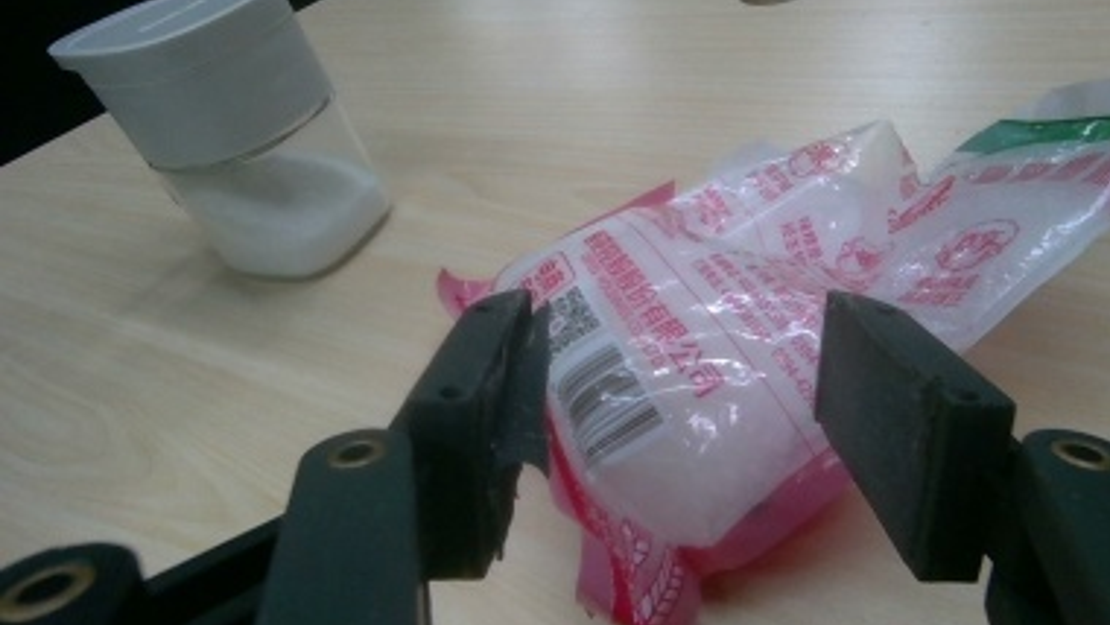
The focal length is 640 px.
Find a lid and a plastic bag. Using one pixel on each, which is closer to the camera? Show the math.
Lid: at (200, 68), depth ≈ 23.6 cm
Plastic bag: at (682, 284), depth ≈ 16.7 cm
Comparison: 16.7 < 23.6
Closer to the camera: plastic bag
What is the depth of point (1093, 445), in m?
0.066
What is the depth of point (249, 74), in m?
0.247
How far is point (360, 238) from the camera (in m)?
0.313
